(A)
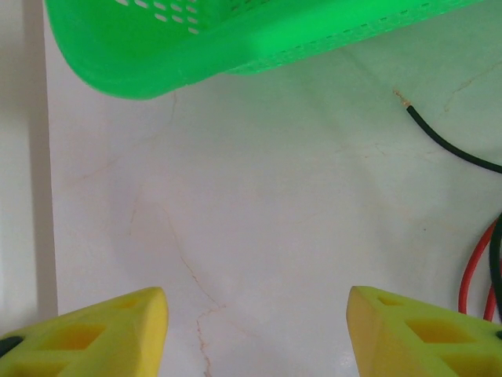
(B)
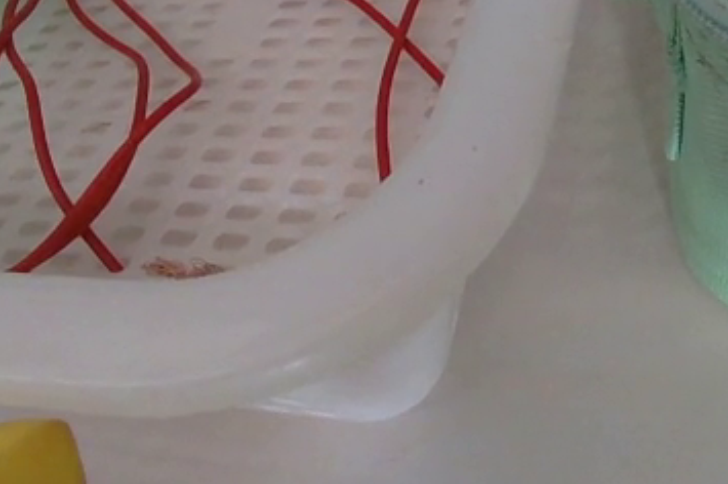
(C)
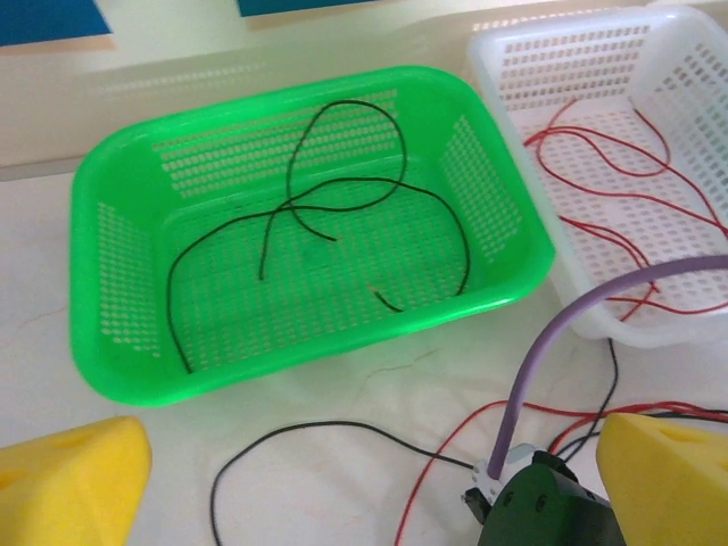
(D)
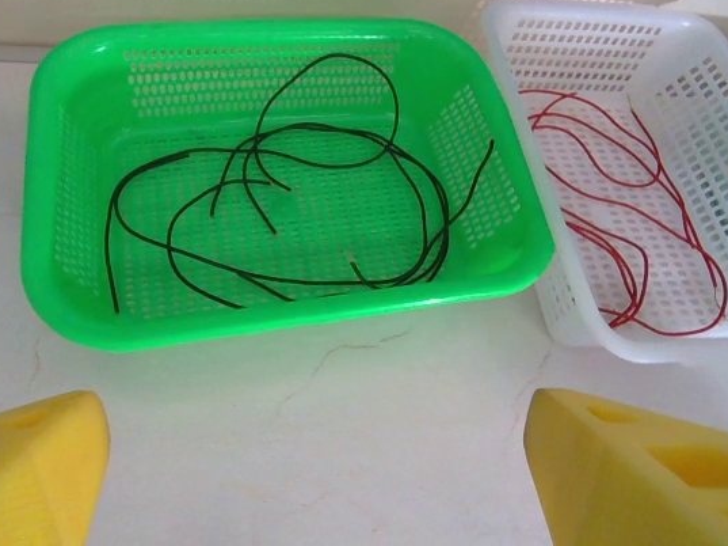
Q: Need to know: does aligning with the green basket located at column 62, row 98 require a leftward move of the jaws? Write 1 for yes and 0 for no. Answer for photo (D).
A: 1
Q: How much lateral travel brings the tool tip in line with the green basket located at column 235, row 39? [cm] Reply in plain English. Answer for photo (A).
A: Around 0.7 centimeters to the left.
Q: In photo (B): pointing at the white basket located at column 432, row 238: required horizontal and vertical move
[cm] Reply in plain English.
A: 0.5 centimeters to the left and 2.8 centimeters up in the gripper's own frame.
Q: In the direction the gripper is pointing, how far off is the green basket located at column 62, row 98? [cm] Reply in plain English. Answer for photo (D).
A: It's 33.5 centimeters.
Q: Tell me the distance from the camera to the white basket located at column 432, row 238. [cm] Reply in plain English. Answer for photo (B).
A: I'd estimate 8.5 centimeters.
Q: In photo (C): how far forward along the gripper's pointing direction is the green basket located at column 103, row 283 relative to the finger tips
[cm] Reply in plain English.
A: 24.2 centimeters forward.
